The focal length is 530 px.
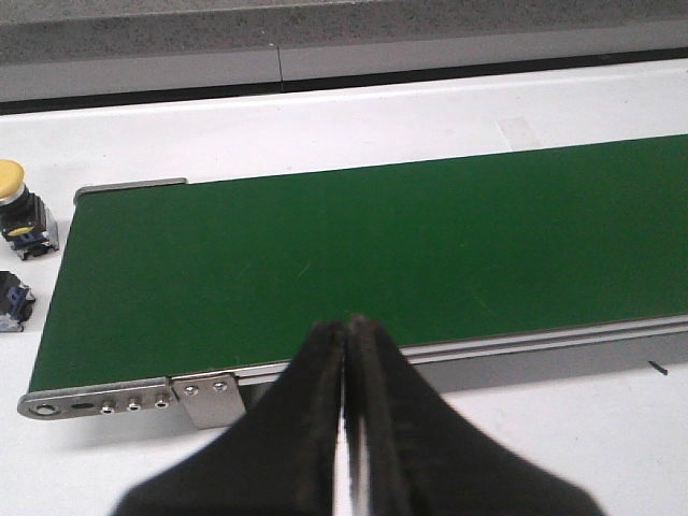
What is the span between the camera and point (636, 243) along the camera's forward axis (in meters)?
0.344

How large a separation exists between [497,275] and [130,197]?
0.837 feet

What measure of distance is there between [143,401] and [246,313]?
7.2cm

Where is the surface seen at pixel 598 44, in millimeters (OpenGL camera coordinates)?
(273, 204, -573)

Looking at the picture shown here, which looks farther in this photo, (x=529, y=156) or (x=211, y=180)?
(x=211, y=180)

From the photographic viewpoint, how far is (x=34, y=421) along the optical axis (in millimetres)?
341

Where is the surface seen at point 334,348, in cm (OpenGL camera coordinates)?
(-0.2, -2.1, -9.7)

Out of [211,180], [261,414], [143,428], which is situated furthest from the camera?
[211,180]

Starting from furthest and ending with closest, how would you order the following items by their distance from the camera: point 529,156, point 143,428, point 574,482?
point 529,156
point 143,428
point 574,482

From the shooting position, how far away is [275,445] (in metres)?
0.066

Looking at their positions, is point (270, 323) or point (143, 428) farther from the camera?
point (143, 428)

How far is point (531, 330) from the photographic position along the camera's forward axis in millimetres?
304

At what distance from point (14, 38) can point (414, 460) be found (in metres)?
0.554

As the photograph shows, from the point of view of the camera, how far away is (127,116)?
53.4cm

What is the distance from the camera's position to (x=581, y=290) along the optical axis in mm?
320

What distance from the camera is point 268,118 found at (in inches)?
21.07

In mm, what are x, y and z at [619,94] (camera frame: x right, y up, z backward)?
(289, 147, -559)

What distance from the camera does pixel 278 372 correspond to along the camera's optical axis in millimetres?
298

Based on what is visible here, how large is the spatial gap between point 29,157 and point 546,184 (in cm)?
45.6

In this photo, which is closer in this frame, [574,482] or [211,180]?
[574,482]

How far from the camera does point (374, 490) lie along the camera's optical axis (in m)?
0.070

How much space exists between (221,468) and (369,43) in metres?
0.521

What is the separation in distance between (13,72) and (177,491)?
0.573 metres
